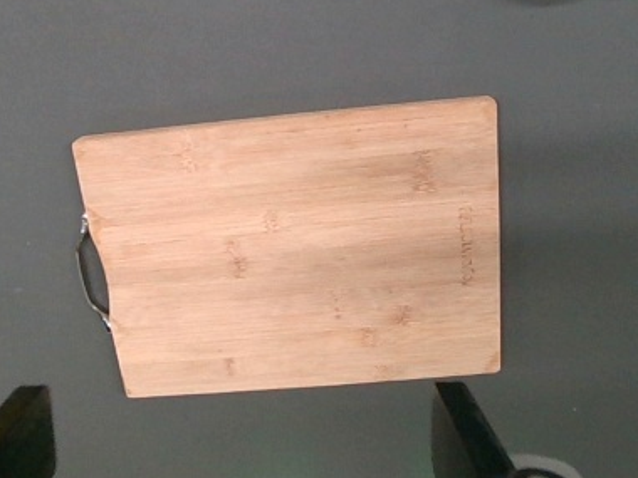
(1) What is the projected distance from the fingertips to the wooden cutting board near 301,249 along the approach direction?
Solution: 366 mm
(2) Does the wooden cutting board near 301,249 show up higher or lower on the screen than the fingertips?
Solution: higher
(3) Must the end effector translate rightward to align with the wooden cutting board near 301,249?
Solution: yes
